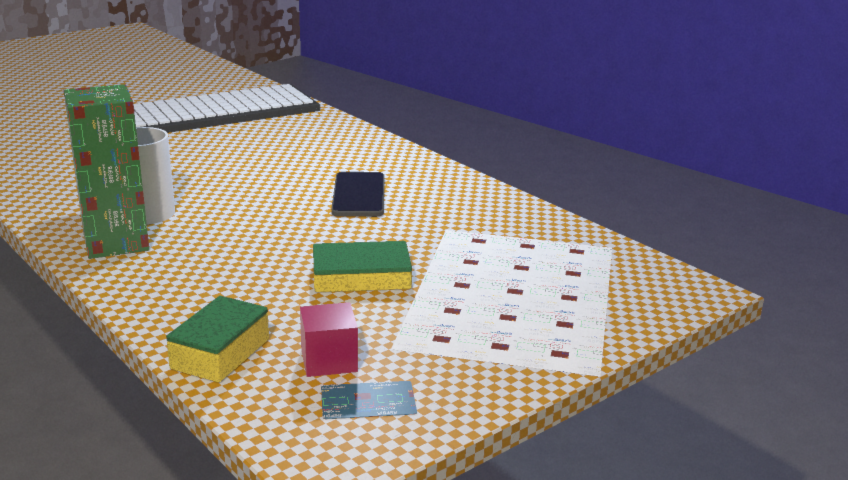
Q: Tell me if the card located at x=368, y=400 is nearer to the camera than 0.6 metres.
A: No.
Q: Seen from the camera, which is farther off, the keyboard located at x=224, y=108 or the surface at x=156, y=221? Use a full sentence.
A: In terms of distance to the camera, between the keyboard located at x=224, y=108 and the surface at x=156, y=221 the larger belongs to the keyboard located at x=224, y=108.
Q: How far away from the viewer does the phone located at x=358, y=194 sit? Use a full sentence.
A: The camera sees the phone located at x=358, y=194 at a depth of 1.34 metres.
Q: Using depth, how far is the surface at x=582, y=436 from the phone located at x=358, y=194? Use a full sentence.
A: A straight line from the surface at x=582, y=436 to the phone located at x=358, y=194 would be 0.92 metres long.
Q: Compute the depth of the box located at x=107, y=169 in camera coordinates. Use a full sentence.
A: Relative to the camera, the box located at x=107, y=169 sits at a depth of 1.13 metres.
